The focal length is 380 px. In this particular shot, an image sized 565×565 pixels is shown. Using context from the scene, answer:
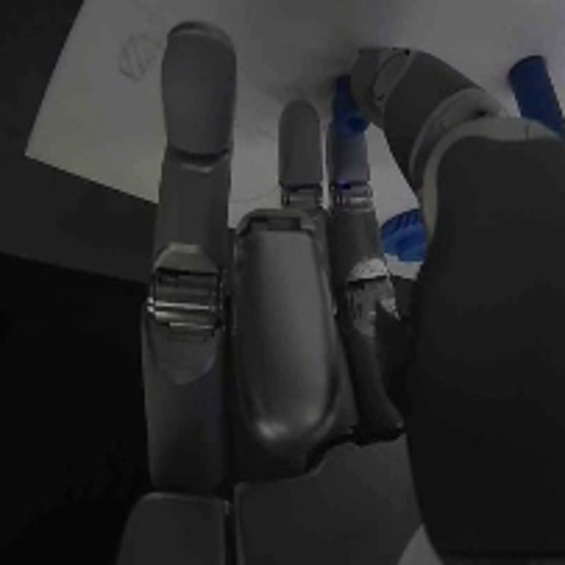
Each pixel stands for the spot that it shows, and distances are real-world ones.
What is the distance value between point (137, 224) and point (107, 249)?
4.4 centimetres

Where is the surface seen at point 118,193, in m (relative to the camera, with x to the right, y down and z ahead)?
(-0.091, -0.035, 0.201)

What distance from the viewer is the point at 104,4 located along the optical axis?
10.2cm

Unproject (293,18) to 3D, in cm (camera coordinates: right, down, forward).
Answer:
(0.0, -5.9, 9.8)

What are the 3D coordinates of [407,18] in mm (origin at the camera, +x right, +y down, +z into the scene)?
(34, -64, 97)

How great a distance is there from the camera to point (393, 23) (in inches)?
3.89

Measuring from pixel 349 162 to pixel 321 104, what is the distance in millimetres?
23

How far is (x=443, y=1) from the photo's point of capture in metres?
0.090

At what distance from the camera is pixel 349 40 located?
0.105m

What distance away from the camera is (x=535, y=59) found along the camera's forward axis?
10.4 cm

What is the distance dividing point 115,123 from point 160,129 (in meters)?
0.019

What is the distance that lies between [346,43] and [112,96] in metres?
0.092

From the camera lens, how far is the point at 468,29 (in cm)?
9.8

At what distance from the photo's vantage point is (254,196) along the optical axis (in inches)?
8.28

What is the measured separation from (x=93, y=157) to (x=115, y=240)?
89mm

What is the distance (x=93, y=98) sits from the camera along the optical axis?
5.42 inches

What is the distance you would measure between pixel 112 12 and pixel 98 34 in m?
0.010

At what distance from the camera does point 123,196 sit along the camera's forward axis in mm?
204
